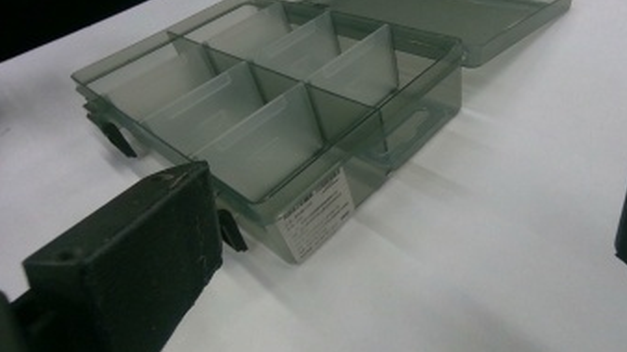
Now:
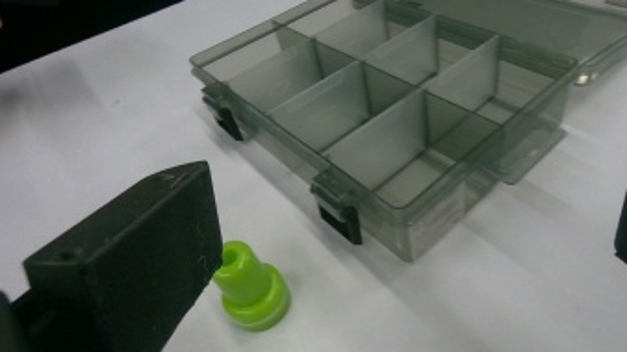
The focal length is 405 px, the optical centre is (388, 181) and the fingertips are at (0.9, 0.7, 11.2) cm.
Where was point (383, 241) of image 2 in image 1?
[269, 245]
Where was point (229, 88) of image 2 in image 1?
[108, 101]
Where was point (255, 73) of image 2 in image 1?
[137, 84]
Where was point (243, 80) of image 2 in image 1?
[124, 92]
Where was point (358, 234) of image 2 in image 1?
[240, 239]
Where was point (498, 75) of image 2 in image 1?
[396, 65]
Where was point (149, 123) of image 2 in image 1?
[39, 148]
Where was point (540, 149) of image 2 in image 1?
[427, 130]
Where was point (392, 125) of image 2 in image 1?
[274, 121]
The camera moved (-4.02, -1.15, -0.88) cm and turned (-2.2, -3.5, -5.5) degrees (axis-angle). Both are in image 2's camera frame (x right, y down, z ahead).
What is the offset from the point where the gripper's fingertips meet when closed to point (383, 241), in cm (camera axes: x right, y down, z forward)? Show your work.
In image 1: (269, 245)
Lens distortion: small
Corrected for the turn = (269, 245) rotated by (2.2, 3.5, 5.5) degrees = (291, 218)
Disparity in x = 291 - 383 = -92 px
Pixels from centre = 291 - 388 = -97 px
Depth = (focal length · move right - pixels from centre · move ahead) / disparity = (405 · (-4.02) - (-97) · (-0.88)) / (-92) = (-1628.1 - 85.36) / (-92) = -1713.46 / (-92) = 18.6 cm
Right of the camera = (x - centre x) · depth / focal length = (383 - 388) · 18.6 / 405 = -0.2 cm
Down from the camera = (y - centre y) · depth / focal length = (241 - 181) · 18.6 / 405 = 2.8 cm
From the fingertips = (right, down, depth) - fingertips = (-0.2, 2.8, 18.6) - (0.9, 0.7, 11.2) = (-1.1, 2.1, 7.4) cm
Between the fingers? no
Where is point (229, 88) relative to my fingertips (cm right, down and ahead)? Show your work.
In image 1: (108, 101)
Lens distortion: small
Corrected for the turn = (108, 101) rotated by (2.2, 3.5, 5.5) degrees = (150, 63)
Disparity in x = 150 - 229 = -79 px
Pixels from centre = 150 - 388 = -238 px
Depth = (focal length · move right - pixels from centre · move ahead) / disparity = (405 · (-4.02) - (-238) · (-0.88)) / (-79) = (-1628.1 - 209.44) / (-79) = -1837.54 / (-79) = 23.3 cm
Right of the camera ≈ -9.3 cm
Down from the camera ≈ -5.4 cm
From the fingertips = (right, down, depth) - fingertips = (-9.3, -5.4, 23.3) - (0.9, 0.7, 11.2) = (-10.2, -6.1, 12.1) cm
Between the fingers? no
